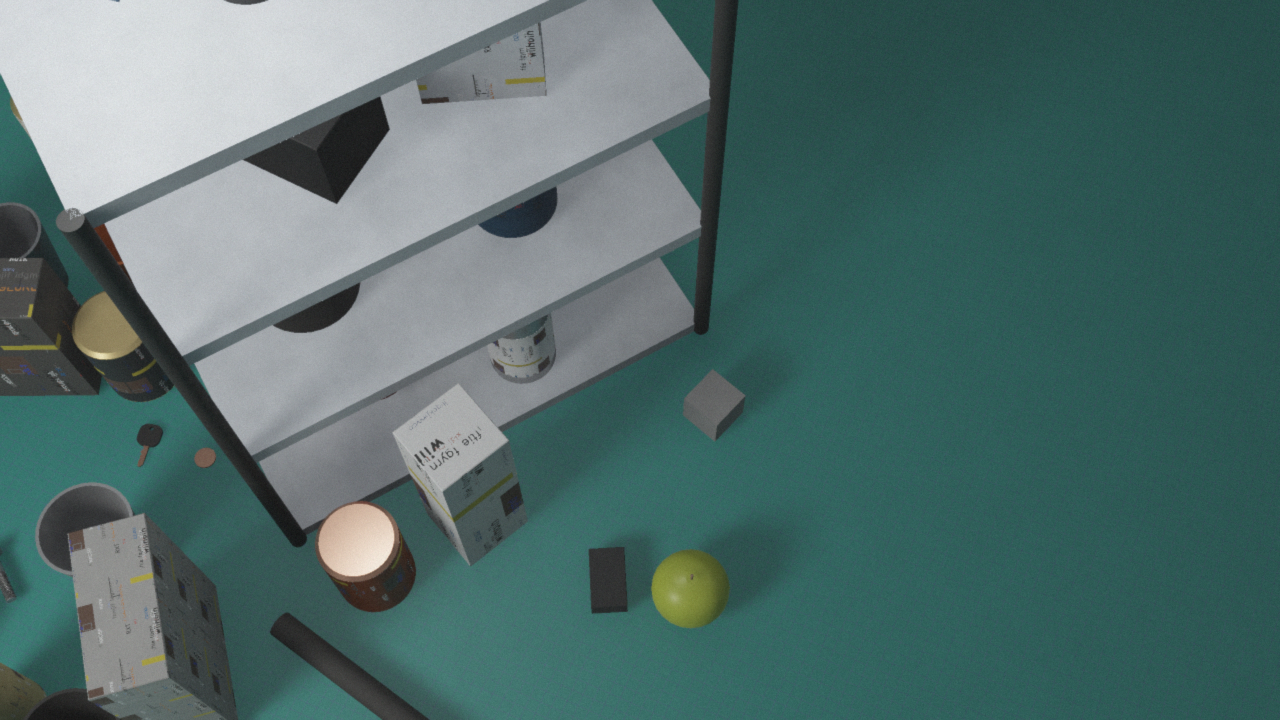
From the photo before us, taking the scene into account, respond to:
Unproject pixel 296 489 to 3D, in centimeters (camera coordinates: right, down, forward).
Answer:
(-33.0, 12.4, 137.9)

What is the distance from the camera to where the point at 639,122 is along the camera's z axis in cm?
108.9

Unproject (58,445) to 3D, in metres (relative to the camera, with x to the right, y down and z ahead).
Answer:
(-0.574, 0.084, 1.417)

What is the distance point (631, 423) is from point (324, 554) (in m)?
0.334

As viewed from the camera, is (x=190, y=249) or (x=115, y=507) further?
(x=115, y=507)

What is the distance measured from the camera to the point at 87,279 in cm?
149.5

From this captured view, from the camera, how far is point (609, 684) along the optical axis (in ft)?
4.318

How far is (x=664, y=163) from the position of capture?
1303 millimetres

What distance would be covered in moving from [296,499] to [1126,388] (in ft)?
2.707

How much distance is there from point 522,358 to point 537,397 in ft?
0.203

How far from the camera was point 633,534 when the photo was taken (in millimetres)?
1376

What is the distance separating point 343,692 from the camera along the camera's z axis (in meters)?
1.314

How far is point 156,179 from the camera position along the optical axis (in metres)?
0.841

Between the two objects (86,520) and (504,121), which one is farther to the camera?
(86,520)

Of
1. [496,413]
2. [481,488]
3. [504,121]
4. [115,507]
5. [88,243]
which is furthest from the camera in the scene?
[496,413]

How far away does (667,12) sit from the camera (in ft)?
5.370

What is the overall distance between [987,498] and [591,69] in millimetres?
589
